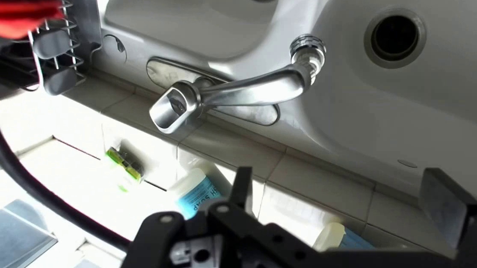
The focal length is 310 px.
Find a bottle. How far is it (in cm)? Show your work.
Position in the image: (193, 190)
Opposite edges: (177, 204), (209, 180)
Size in the image = √((209 − 177)² + (204 − 180)²) = 40 px
Actual size ≈ 5.9 cm
Distance from the camera = focal length × actual size ÷ size in the image = 310 × 5.9 ÷ 40 = 45.7 cm
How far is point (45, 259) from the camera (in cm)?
72.5
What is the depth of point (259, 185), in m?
0.47
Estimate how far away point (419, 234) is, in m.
0.43
